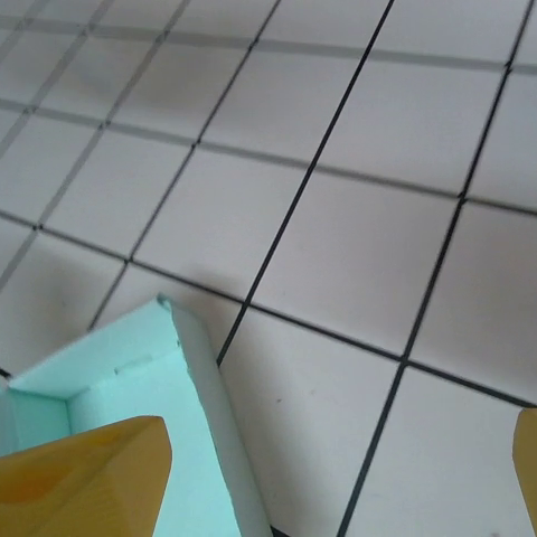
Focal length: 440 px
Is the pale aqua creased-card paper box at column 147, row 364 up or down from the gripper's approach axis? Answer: down
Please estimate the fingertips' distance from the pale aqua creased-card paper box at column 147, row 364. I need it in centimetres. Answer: 20.9 cm
